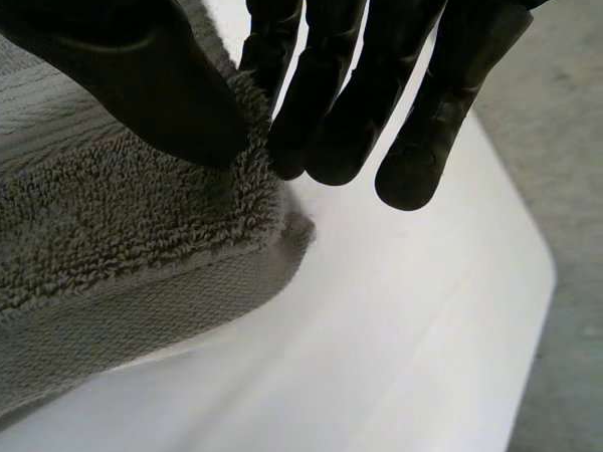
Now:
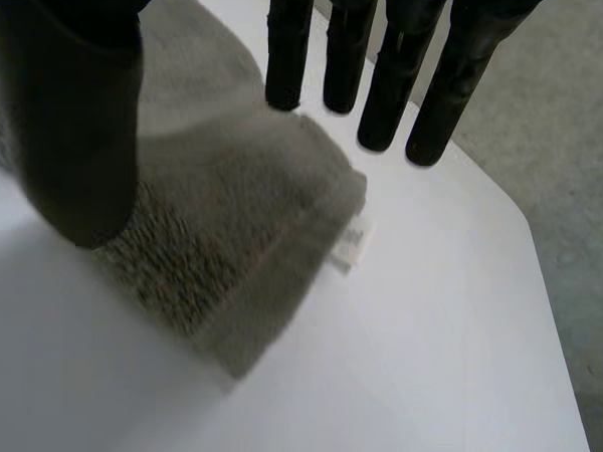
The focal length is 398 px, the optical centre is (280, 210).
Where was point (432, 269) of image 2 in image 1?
[374, 324]
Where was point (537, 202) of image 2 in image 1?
[576, 262]
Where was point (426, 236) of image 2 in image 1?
[389, 283]
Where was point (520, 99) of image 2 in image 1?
[599, 145]
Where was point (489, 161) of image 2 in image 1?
[538, 202]
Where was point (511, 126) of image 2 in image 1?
[577, 171]
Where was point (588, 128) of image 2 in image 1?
out of view
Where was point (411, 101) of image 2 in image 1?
[472, 111]
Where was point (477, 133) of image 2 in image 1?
[535, 167]
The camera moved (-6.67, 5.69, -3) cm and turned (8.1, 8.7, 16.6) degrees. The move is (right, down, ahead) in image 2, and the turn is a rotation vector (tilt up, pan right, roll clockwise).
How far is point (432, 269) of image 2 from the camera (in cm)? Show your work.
Match in image 1: (374, 324)
Lens distortion: small
Without the rotation = (374, 324) rotated by (-8.1, -8.7, -16.6) degrees = (353, 358)
Shift in y = 358 - 269 = 89 px
Pixels from centre = 358 - 210 = 148 px
Depth = (focal length * move down - pixels from centre * move ahead) / shift = (398 * 5.69 - 148 * (-3)) / 89 = (2264.62 - (-444)) / 89 = 2708.62 / 89 = 30.4 cm
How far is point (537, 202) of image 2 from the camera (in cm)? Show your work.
Match in image 1: (576, 262)
Lens distortion: small
Without the rotation = (576, 262) rotated by (-8.1, -8.7, -16.6) degrees = (505, 240)
Shift in y = 240 - 202 = 38 px
Pixels from centre = 240 - 210 = 30 px
Depth = (focal length * move down - pixels from centre * move ahead) / shift = (398 * 5.69 - 30 * (-3)) / 38 = (2264.62 - (-90)) / 38 = 2354.62 / 38 = 62.0 cm
